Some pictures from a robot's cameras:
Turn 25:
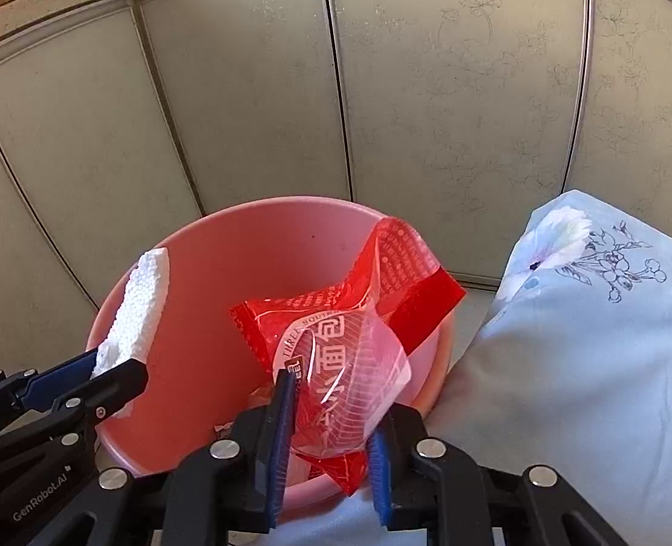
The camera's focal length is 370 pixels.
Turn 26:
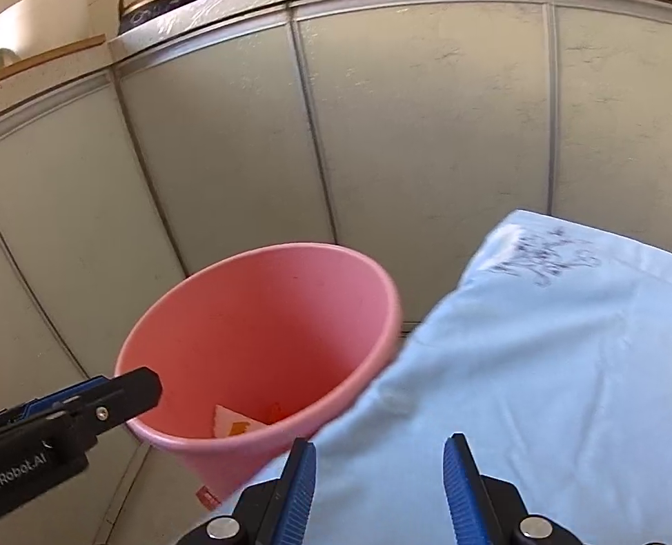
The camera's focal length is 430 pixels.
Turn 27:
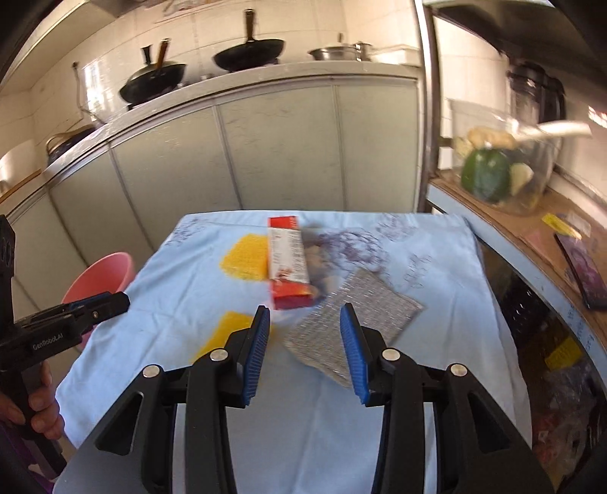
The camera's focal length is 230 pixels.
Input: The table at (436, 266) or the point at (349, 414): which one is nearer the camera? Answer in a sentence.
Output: In the comparison between the table at (436, 266) and the point at (349, 414), the closer to the camera is the point at (349, 414).
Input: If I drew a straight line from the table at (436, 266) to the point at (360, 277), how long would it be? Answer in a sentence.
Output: The Euclidean distance from the table at (436, 266) to the point at (360, 277) measures 100 millimetres.
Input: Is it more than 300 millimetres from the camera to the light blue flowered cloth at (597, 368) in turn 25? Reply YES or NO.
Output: NO
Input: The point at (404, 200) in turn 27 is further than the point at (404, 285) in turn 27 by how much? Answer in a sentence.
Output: Compared with the point at (404, 285) in turn 27, the point at (404, 200) in turn 27 is farther from the lens by 757 millimetres.
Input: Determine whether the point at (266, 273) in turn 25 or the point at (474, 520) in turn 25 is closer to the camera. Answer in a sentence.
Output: Looking at the point at (266, 273) in turn 25 and the point at (474, 520) in turn 25, what sits nearer the lens is the point at (474, 520) in turn 25.
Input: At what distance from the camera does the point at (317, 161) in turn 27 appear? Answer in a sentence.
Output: By my estimate, the point at (317, 161) in turn 27 is 791 millimetres from the camera.
